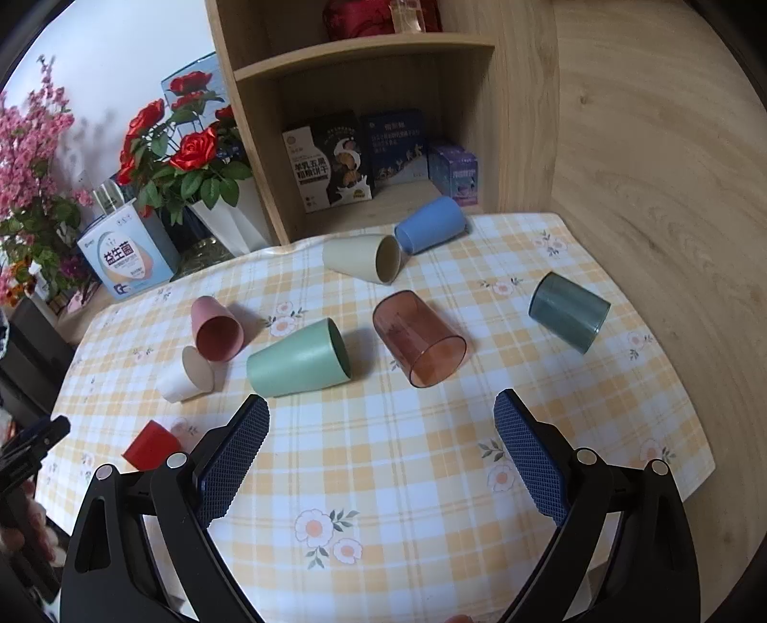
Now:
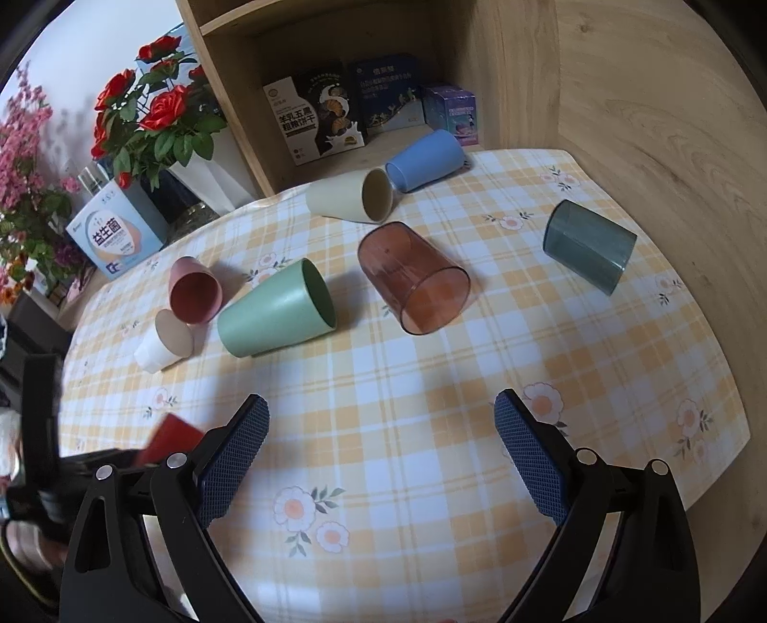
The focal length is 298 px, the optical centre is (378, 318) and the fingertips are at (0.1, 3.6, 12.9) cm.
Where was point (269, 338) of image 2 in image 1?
[294, 384]
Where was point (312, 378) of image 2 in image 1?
[330, 420]
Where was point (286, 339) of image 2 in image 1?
[308, 386]
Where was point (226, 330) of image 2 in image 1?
[254, 375]
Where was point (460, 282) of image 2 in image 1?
[458, 345]
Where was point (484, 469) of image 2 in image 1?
[473, 495]
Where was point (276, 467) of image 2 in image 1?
[298, 493]
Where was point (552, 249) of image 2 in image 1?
[536, 314]
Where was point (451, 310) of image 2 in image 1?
[449, 367]
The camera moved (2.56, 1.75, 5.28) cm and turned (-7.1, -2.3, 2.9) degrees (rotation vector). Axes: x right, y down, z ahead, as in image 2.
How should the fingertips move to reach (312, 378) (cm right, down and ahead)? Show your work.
In image 1: (330, 420)
Lens distortion: small
With the camera's turn undone = (330, 420) rotated by (7.1, 2.3, -2.9) degrees = (348, 382)
Disparity in x = 348 − 312 = 36 px
Pixels from centre = 348 − 378 = -30 px
Depth = (focal length × move right − pixels from centre × move ahead) / disparity = (298 × 2.56 − (-30) × 5.28) / 36 = (762.88 − (-158.4)) / 36 = 921.28 / 36 = 25.6 cm
Right of the camera ≈ -5.9 cm
Down from the camera ≈ 5.3 cm
From the fingertips = (right, down, depth) − fingertips = (-5.9, 5.3, 25.6) − (0.1, 3.6, 12.9) = (-6.0, 1.7, 12.7) cm
Between the fingers? no
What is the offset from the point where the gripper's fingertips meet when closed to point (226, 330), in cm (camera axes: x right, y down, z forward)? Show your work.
In image 1: (254, 375)
Lens distortion: too large to triangulate
Estimated depth ≈ 25.4 cm
Right of the camera ≈ -14.4 cm
Down from the camera ≈ 1.2 cm
From the fingertips = (right, down, depth) − fingertips = (-14.4, 1.2, 25.4) − (0.1, 3.6, 12.9) = (-14.5, -2.4, 12.5) cm
Between the fingers? no
